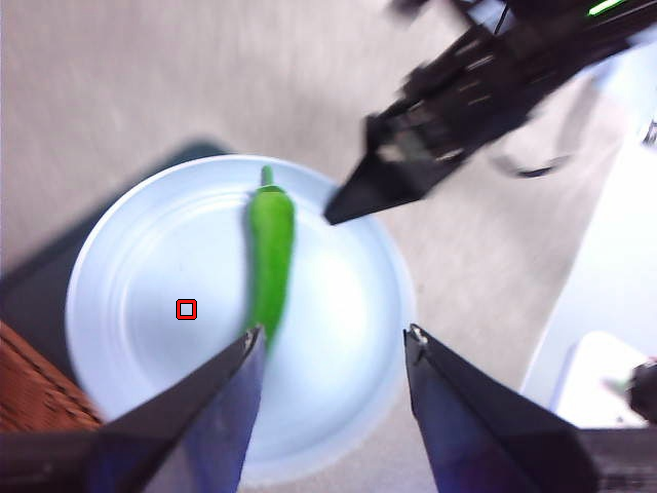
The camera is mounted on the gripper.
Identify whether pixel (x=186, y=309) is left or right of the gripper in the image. Left, as far as I can tell.
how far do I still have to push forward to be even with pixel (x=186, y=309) Pixel (x=186, y=309): 0.155m.
